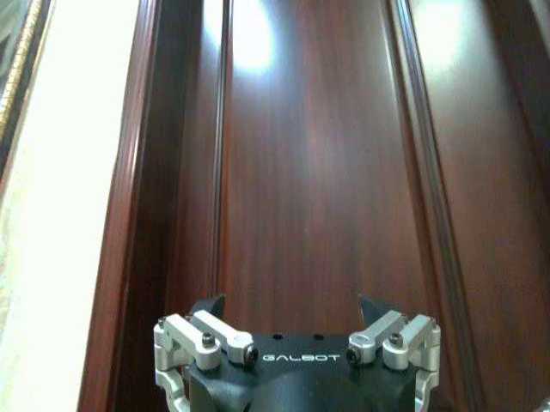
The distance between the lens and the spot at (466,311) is 0.37 metres.
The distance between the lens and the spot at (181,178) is 0.70 metres.
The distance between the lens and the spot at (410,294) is 0.41 metres.
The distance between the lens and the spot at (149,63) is 0.69 metres.
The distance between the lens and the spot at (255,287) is 0.53 metres.
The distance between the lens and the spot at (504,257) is 0.36 metres.
